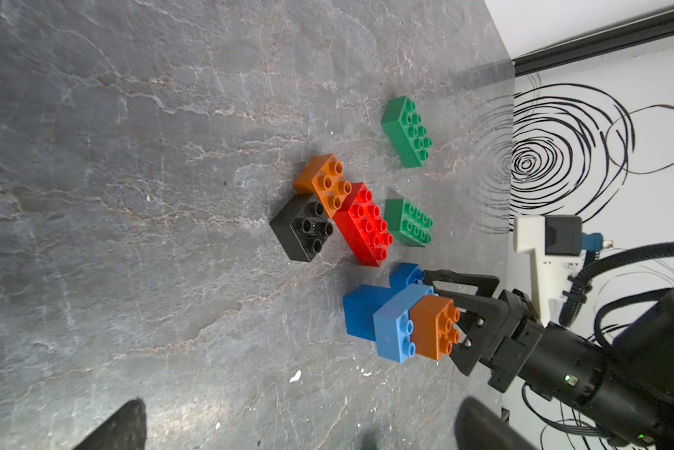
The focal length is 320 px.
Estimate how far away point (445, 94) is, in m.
0.431
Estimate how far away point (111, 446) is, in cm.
7.7
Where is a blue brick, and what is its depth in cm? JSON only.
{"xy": [393, 325], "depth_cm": 22.4}
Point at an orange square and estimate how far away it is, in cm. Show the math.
Location: (435, 315)
Opposite edges: (413, 328), (454, 326)
Apparent size = √((454 - 413)² + (328 - 326)²) = 41 px
True size ≈ 2.7 cm
Depth = focal length × true size / apparent size = 320 × 2.7 / 41 = 21.1 cm
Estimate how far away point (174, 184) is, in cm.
16.7
